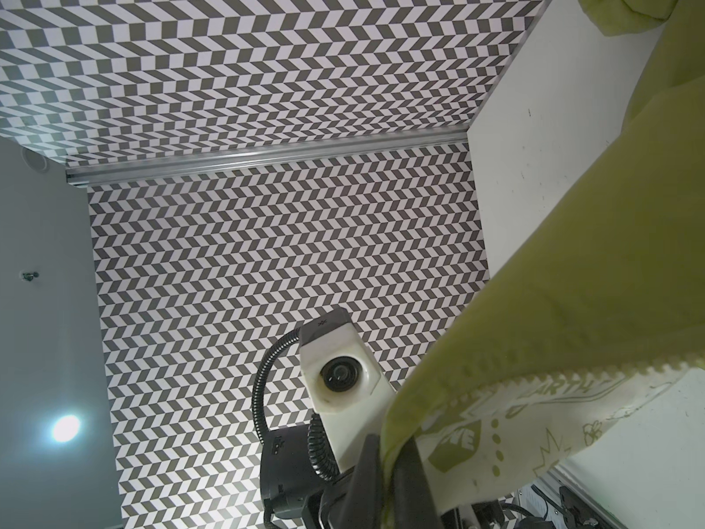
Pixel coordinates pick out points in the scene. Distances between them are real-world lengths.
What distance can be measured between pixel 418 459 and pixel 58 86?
755 mm

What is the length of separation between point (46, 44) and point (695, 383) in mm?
916

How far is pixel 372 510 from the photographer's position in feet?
0.193

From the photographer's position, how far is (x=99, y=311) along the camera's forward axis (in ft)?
2.543

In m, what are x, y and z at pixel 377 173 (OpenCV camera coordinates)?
(0.072, -0.229, 0.793)

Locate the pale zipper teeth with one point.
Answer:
[578,376]

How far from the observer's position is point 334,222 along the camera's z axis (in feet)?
2.583

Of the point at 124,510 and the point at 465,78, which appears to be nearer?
the point at 465,78

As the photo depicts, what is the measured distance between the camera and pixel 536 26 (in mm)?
461

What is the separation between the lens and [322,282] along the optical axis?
0.780 meters

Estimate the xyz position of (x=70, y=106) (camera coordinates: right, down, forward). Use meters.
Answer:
(-0.508, -0.268, 0.580)

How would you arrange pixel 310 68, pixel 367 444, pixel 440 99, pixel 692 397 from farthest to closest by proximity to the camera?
1. pixel 440 99
2. pixel 310 68
3. pixel 692 397
4. pixel 367 444

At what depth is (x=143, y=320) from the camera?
77.4 cm

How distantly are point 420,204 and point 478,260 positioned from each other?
213 mm

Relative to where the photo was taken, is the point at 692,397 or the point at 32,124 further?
the point at 32,124

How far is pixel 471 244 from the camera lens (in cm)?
78.6

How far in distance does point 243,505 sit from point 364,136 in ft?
3.089

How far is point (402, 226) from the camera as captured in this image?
78.6cm
